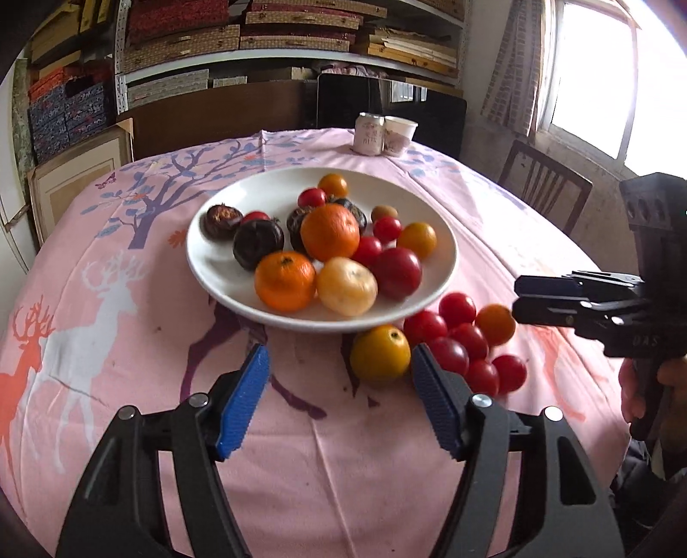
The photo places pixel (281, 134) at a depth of 60 centimeters.
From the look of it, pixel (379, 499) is 11 centimeters from the camera.
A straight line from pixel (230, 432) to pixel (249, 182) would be 29 centimeters long.
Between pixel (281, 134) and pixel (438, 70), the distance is 125 centimeters.
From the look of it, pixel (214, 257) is 22 centimeters from the camera.
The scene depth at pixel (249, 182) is 29 centimeters.
